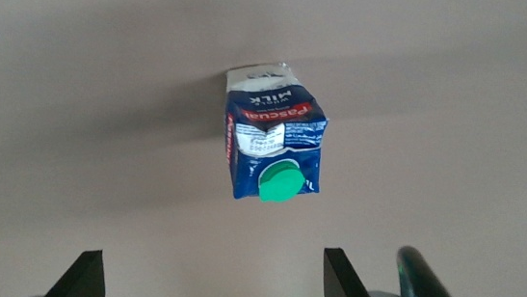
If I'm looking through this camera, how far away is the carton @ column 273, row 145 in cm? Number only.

25.7

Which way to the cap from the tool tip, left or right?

right

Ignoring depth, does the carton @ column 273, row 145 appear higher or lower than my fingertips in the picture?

higher

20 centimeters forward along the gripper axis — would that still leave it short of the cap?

no

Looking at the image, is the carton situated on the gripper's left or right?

right

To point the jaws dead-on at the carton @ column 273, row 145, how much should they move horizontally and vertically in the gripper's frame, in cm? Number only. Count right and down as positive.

(3.6, -3.1)

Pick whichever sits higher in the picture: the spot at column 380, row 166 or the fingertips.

the spot at column 380, row 166

